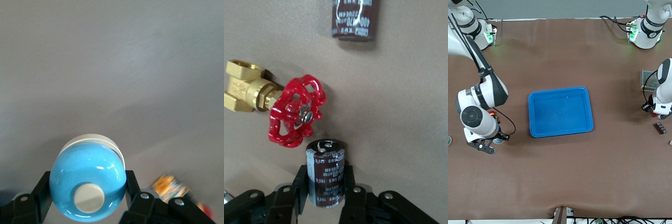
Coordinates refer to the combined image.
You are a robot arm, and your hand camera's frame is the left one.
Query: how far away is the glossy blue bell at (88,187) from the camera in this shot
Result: about 0.11 m
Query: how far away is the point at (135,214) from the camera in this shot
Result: about 0.09 m
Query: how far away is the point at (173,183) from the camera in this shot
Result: about 0.24 m
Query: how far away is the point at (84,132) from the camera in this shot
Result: about 0.23 m
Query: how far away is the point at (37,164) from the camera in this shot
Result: about 0.23 m
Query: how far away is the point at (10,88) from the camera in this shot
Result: about 0.22 m
